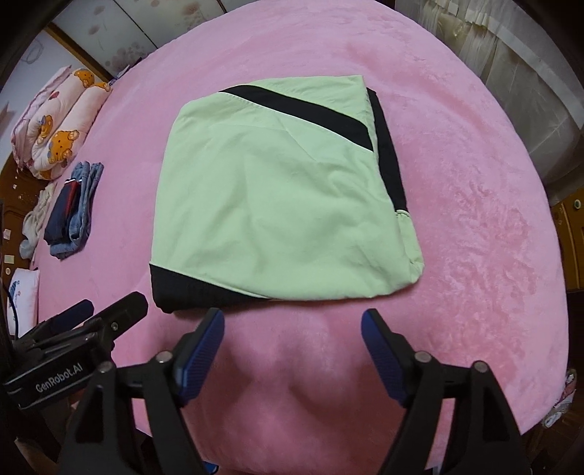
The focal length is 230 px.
1. What is the distance between the surface at (145, 287) and the surface at (430, 130), measured point to point (mm)? Just the number.
450
2. distance camera the surface at (258, 91)
In mm, please. Just the number.
257
3. At what distance from the camera does the surface at (145, 287) appear (mm)? Just the number.
281
4. If you measured straight from the surface at (357, 229) to the surface at (244, 433) with a ruler, what would you get (mm)? Just the number.
261
5. How far is the surface at (312, 335) away from the surface at (258, 91) (mm)? Just the number.
317
